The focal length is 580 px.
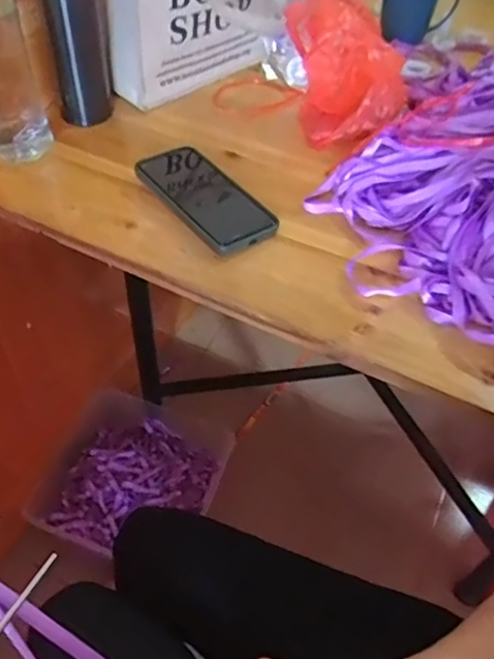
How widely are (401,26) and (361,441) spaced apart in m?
0.853

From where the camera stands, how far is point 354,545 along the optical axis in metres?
1.353

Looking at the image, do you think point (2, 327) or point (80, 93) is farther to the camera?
point (2, 327)

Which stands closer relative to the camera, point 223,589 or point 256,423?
point 223,589

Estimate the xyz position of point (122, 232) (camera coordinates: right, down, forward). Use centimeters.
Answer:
(-12.6, -9.8, 57.5)

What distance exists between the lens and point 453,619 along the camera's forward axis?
0.561 metres

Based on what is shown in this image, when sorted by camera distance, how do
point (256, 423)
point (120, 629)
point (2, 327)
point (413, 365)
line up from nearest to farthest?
1. point (413, 365)
2. point (120, 629)
3. point (2, 327)
4. point (256, 423)

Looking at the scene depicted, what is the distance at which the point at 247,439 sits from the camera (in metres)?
1.389

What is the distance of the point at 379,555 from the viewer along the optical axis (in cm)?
133.9

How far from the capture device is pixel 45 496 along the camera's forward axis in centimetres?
98.7

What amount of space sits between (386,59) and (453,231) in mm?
210

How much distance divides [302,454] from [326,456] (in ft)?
0.182

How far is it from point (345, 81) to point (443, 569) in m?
1.080

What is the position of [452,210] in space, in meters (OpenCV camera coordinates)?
(0.186, -0.109, 0.543)

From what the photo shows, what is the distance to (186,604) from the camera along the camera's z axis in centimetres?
62.7

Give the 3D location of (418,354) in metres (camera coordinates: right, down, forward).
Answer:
(0.140, 0.021, 0.488)

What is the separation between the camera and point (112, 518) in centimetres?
102.2

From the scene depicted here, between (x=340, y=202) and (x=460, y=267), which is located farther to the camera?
(x=340, y=202)

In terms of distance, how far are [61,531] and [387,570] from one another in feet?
2.444

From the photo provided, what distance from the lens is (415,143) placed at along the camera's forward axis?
1.980 feet

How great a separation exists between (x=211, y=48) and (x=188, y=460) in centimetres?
73.5

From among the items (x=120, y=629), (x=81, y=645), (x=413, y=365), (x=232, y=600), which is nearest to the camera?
(x=81, y=645)

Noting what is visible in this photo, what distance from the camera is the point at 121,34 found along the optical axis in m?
0.682
